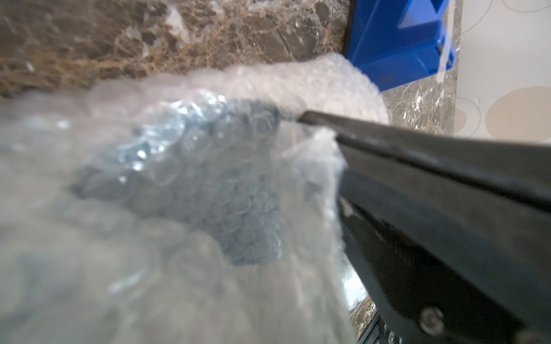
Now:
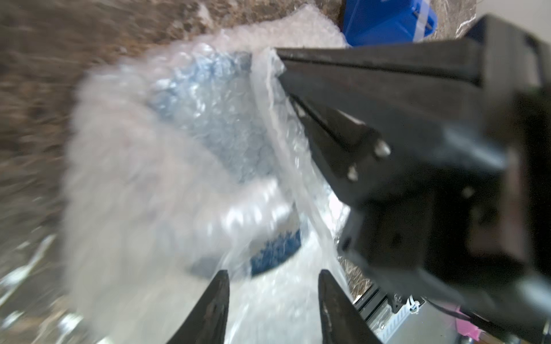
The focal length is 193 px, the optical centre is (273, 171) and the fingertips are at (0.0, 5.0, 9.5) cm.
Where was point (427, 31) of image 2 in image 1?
[446, 67]
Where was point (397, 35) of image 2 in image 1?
[413, 68]
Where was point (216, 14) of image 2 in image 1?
[194, 23]
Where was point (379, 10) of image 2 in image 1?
[394, 37]
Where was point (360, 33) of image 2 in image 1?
[370, 61]
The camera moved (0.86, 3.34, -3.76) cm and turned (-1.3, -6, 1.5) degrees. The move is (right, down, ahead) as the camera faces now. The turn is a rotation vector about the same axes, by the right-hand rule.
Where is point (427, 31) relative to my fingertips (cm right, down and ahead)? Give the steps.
Same point in image 1: (446, 67)
Lens distortion: small
Without the rotation = (446, 67) rotated by (1.3, 6, -1.5) degrees = (486, 44)
Parallax in x = 486 - 427 = 59 px
Pixels from centre = 486 - 273 = 213 px
Depth = (focal length * move right - pixels from centre * move ahead) / parallax = (193 * 0.86 - 213 * (-3.76)) / 59 = (165.98 - (-800.88)) / 59 = 966.86 / 59 = 16.4 cm
Right of the camera ≈ 13.2 cm
Down from the camera ≈ -11.2 cm
Offset = (right, down, depth) - fingertips = (13.2, -11.2, 16.4) - (0.0, 5.0, 9.5) = (13.2, -16.2, 6.9) cm
Is that point where the fingertips would close? no
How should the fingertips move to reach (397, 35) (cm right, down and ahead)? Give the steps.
Same point in image 1: (413, 68)
Lens distortion: small
Without the rotation = (413, 68) rotated by (1.3, 6, -1.5) degrees = (446, 49)
Parallax in x = 446 - 397 = 49 px
Pixels from centre = 446 - 273 = 173 px
Depth = (focal length * move right - pixels from centre * move ahead) / parallax = (193 * 0.86 - 173 * (-3.76)) / 49 = (165.98 - (-650.48)) / 49 = 816.46 / 49 = 16.7 cm
Right of the camera ≈ 10.8 cm
Down from the camera ≈ -11.1 cm
Offset = (right, down, depth) - fingertips = (10.8, -11.1, 16.7) - (0.0, 5.0, 9.5) = (10.8, -16.1, 7.2) cm
Is that point where the fingertips would close? no
